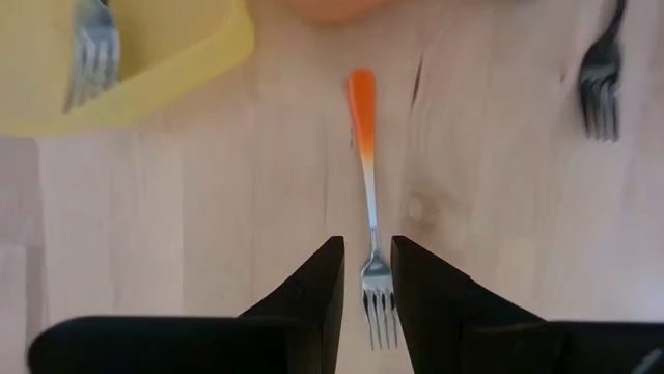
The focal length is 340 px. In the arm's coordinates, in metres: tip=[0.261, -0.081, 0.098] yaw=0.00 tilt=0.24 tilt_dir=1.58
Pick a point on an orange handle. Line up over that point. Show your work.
Orange handle: pixel (365, 178)
Where the gripper would land: (351, 201)
Offset right in the picture ≈ 0.009 m
Offset up in the picture ≈ 0.016 m
Picture right, in the arm's axes = (cos(yaw), sin(yaw)) = (cos(0.00), sin(0.00)) = (1.000, 0.000)
Picture up, in the arm's axes = (-sin(yaw), cos(yaw)) = (0.000, 1.000)
Move = offset right × picture right + offset up × picture up = 0.009 × (1.000, 0.000) + 0.016 × (0.000, 1.000) = (0.009, 0.016) m
Goal = tip + move = (0.261, -0.081) + (0.009, 0.016) = (0.270, -0.065) m
Length of the move = √(0.009² + 0.016²) = 0.018 m
Lined up already (within 0.02 m)? 0.018 < 0.02, so yes
